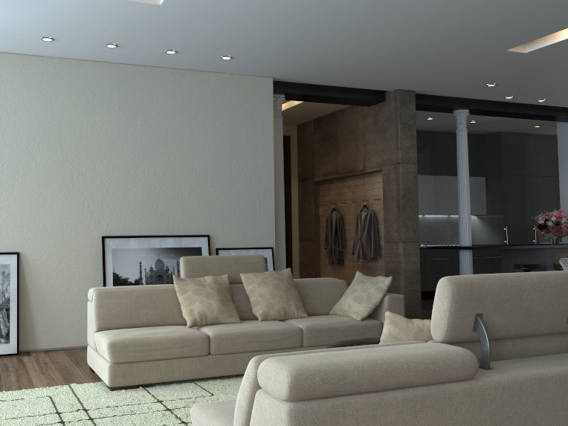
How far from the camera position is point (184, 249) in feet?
23.6

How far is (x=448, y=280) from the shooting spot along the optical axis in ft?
8.39

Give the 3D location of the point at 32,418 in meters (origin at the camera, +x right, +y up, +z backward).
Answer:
(-1.54, -1.25, -4.02)

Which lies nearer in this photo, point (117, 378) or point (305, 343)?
point (117, 378)

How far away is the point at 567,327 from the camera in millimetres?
2847

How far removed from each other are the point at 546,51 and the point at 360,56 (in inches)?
75.6

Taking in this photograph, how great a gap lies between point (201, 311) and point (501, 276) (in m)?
3.15

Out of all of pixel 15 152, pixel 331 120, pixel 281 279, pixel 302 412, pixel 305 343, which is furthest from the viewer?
pixel 331 120

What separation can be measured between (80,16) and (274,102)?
3207 mm

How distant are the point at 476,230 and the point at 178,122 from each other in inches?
296

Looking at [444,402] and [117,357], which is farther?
[117,357]

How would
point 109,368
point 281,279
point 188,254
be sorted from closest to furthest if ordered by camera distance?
1. point 109,368
2. point 281,279
3. point 188,254

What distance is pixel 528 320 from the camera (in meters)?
2.73

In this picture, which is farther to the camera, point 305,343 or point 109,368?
point 305,343

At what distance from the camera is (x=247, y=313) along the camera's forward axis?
5.73 metres

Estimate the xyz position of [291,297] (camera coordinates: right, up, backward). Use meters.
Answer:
(0.06, -0.73, -5.79)

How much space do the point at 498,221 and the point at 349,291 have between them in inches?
283

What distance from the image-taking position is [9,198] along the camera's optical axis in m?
6.49

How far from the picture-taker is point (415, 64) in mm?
7321

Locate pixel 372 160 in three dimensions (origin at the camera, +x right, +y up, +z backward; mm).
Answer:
(1220, 717, -9094)

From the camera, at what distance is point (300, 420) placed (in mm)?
2062

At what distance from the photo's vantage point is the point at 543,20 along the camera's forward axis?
590cm

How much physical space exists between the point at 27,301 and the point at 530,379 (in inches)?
210
